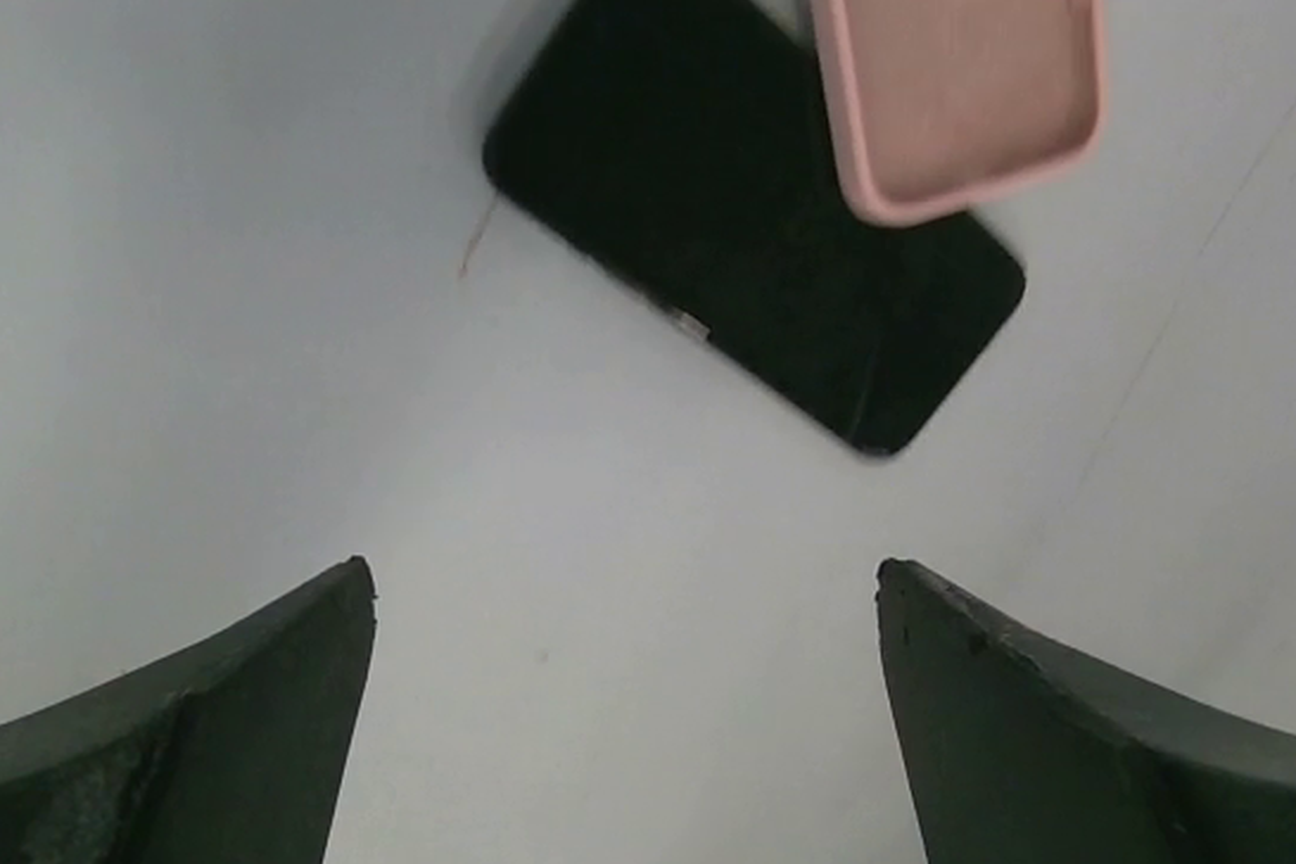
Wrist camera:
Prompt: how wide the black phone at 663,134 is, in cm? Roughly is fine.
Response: 6 cm

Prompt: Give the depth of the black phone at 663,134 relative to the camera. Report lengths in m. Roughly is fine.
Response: 0.22 m

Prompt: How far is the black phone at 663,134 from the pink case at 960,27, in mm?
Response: 80 mm

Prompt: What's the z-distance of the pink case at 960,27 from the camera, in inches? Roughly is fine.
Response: 9 in

